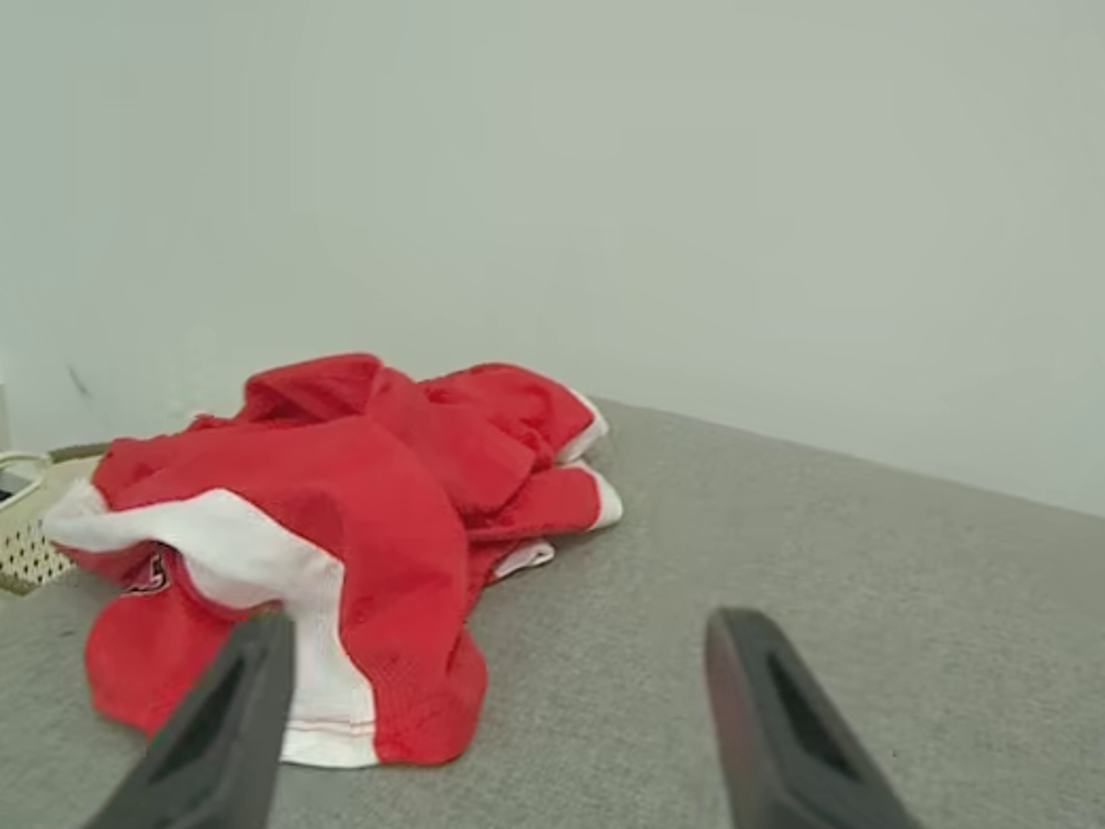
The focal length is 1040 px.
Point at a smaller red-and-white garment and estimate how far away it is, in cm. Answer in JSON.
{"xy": [314, 526], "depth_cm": 30.5}
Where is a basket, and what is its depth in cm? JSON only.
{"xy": [11, 518], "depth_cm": 84.7}
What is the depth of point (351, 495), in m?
0.31
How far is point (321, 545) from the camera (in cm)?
30.6
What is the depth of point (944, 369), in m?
0.63
